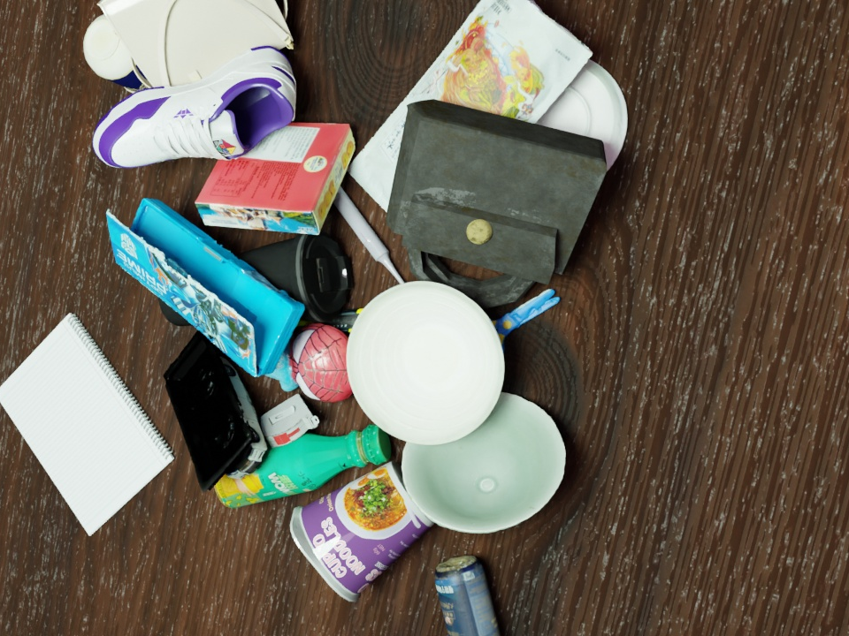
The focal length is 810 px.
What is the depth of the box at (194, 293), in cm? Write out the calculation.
Opposite edges: (106, 213), (286, 349)
Real span across the view ≈ 24.5 cm
Span in pixels = √((286 - 106)² + (349 - 213)²) = 226 px
Depth = focal length · real span / span in pixels = 810 · 24.5 / 226 = 87.8 cm
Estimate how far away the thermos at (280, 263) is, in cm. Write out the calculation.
Opposite edges: (160, 304), (348, 302)
Real span across the view ≈ 22.0 cm
Span in pixels = √((348 - 160)² + (304 - 302)²) = 188 px
Depth = focal length · real span / span in pixels = 810 · 22.0 / 188 = 94.8 cm
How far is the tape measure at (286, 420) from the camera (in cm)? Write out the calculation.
Opposite edges: (268, 445), (316, 416)
Real span across the view ≈ 6.5 cm
Span in pixels = √((316 - 268)² + (445 - 416)²) = 56 px
Depth = focal length · real span / span in pixels = 810 · 6.5 / 56 = 94.0 cm
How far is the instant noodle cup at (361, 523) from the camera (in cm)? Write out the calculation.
Opposite edges: (309, 563), (410, 498)
Real span across the view ≈ 13.2 cm
Span in pixels = √((410 - 309)² + (563 - 498)²) = 120 px
Depth = focal length · real span / span in pixels = 810 · 13.2 / 120 = 89.1 cm
